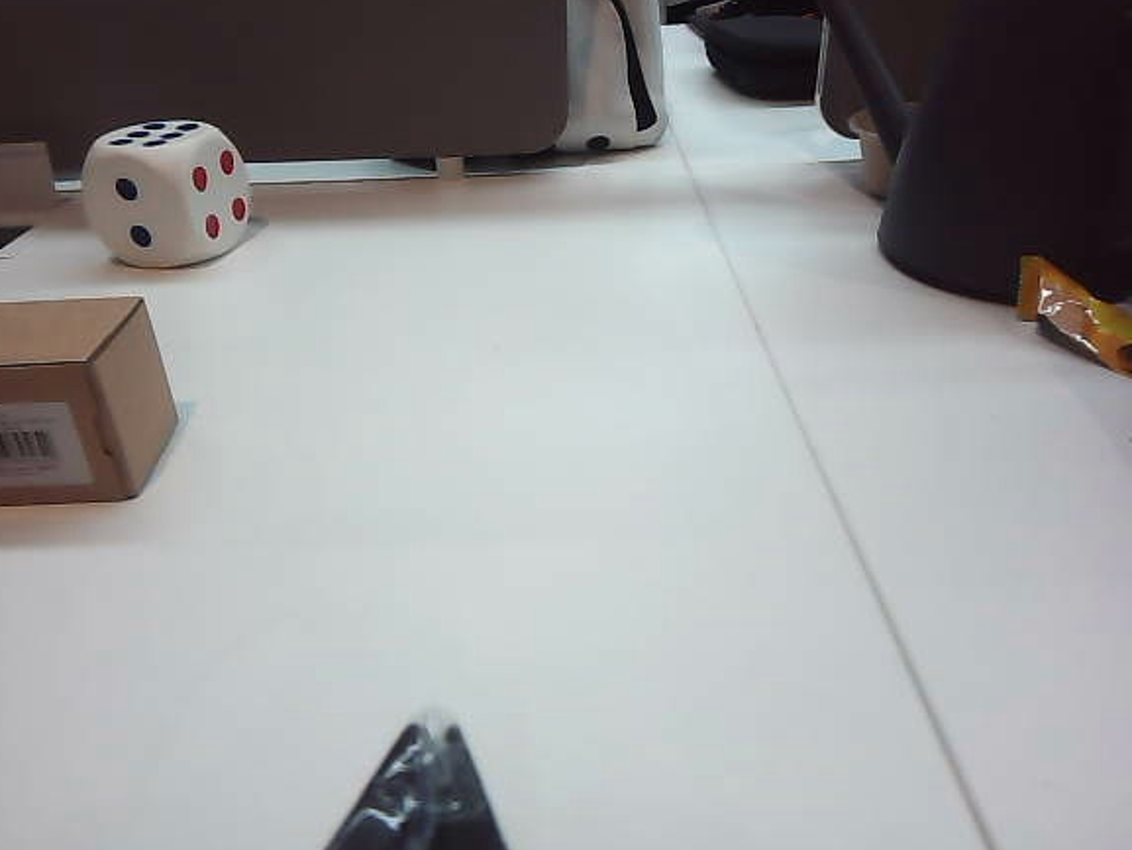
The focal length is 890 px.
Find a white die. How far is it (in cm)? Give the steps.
Position in the image: (165, 191)
Edges: (166, 120), (166, 265)
Size in pixels = 265 − 120 = 145 px
Physical size ≈ 10.1 cm
Distance from the camera = focal length × physical size / size in pixels = 890 × 10.1 / 145 = 62.0 cm
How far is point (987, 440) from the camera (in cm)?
38.6
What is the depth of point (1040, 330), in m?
0.467
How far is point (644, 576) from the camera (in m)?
0.324
